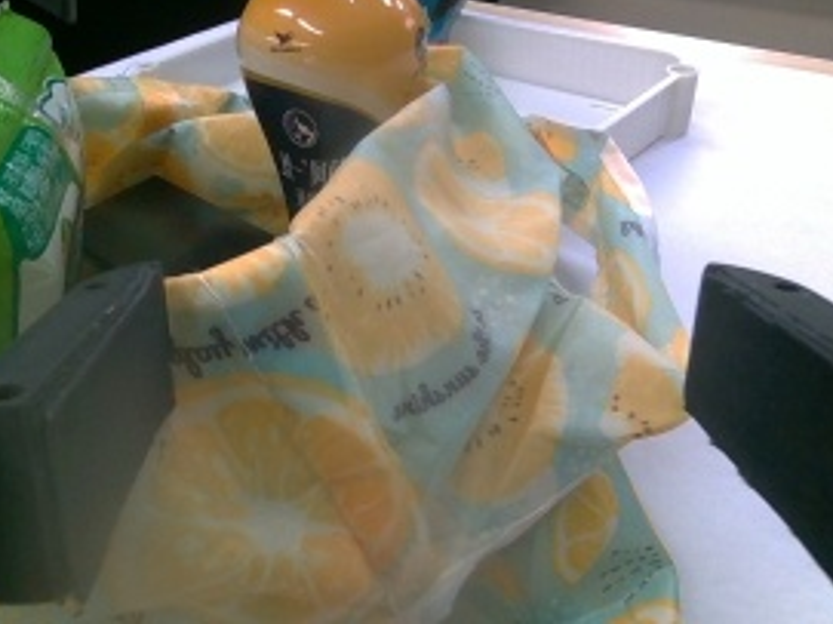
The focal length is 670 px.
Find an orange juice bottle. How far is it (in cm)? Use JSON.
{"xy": [333, 56], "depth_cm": 19.1}
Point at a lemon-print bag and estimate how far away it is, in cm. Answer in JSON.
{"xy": [379, 348], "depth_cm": 13.2}
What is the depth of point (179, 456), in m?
0.111
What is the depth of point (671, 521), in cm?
19.5
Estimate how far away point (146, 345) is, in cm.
8.8
